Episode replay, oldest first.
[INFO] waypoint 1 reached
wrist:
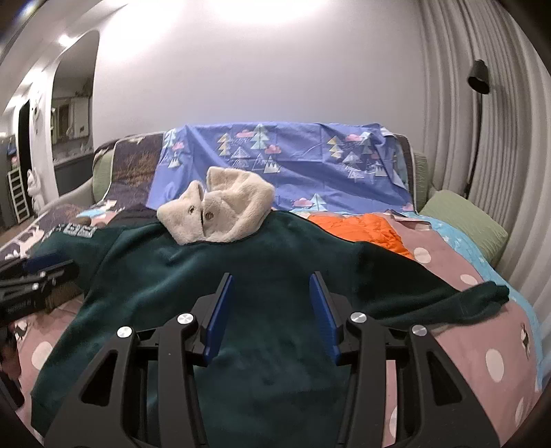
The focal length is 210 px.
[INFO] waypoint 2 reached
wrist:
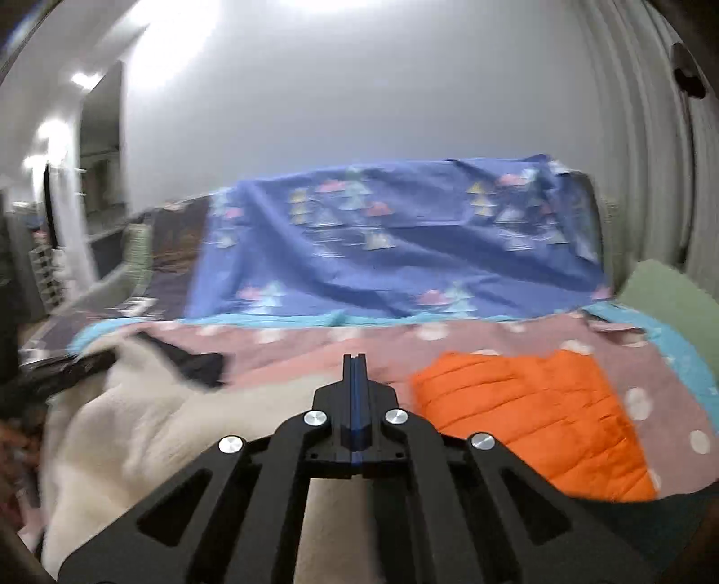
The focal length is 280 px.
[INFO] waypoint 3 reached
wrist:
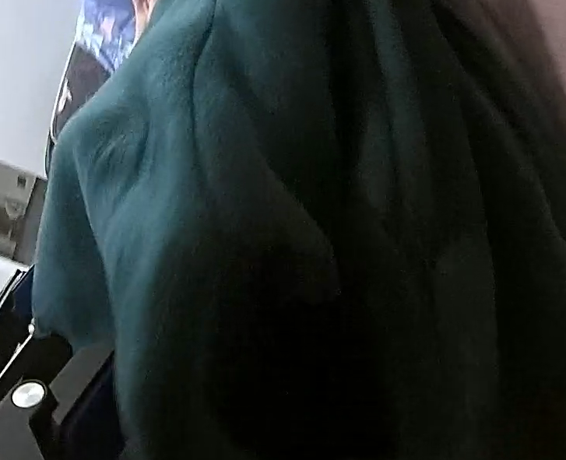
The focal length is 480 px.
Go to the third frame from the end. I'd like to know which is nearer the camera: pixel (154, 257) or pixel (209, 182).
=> Pixel (154, 257).
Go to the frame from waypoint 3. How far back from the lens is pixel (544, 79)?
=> Around 0.118 metres.
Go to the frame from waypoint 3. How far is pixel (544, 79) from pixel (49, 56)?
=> Around 1.797 metres.
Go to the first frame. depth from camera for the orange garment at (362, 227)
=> Around 0.486 metres.
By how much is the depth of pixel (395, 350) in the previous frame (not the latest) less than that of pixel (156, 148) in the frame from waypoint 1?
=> 0.552 metres.
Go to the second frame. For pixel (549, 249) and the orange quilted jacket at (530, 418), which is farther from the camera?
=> Pixel (549, 249).
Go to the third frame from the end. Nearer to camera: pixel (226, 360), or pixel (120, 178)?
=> Pixel (226, 360).
